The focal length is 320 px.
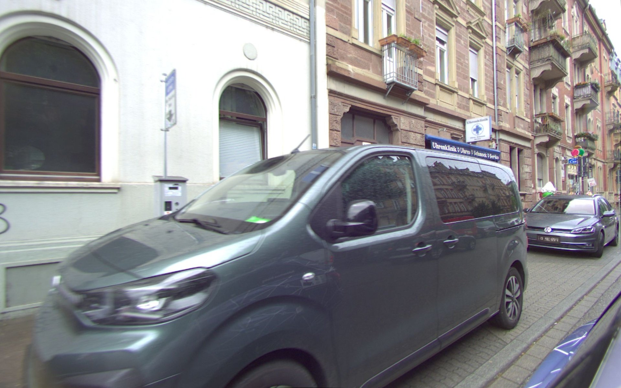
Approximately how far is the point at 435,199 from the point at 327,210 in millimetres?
1173

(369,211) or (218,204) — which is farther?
(218,204)

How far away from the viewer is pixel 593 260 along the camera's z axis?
704 cm

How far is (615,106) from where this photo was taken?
1299 inches

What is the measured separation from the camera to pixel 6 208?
12.7 feet

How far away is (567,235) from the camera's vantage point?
7.55 metres

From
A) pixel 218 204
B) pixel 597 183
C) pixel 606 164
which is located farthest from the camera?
pixel 606 164

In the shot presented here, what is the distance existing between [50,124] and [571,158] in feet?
85.9

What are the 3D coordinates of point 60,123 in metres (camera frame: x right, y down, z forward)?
(-5.36, -1.41, 6.99)

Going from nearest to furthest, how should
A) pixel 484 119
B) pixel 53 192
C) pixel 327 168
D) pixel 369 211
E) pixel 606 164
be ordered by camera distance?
pixel 327 168 < pixel 369 211 < pixel 53 192 < pixel 484 119 < pixel 606 164

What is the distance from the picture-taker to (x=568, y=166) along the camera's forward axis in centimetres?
2071

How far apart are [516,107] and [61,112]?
17.0 meters

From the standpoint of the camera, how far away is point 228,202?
3.06m

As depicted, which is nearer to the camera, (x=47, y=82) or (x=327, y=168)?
(x=327, y=168)

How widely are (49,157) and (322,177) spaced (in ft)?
30.3

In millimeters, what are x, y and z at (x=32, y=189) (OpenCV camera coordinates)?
(-3426, -10, 4022)

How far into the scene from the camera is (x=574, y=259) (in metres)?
7.17

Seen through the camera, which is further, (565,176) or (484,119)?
(565,176)

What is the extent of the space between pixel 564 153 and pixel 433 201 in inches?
920

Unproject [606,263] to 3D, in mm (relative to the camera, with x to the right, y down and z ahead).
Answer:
(6355, 1488, 6795)

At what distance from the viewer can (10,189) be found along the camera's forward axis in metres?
3.89

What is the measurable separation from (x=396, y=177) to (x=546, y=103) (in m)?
20.7

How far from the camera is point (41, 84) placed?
4.36 metres
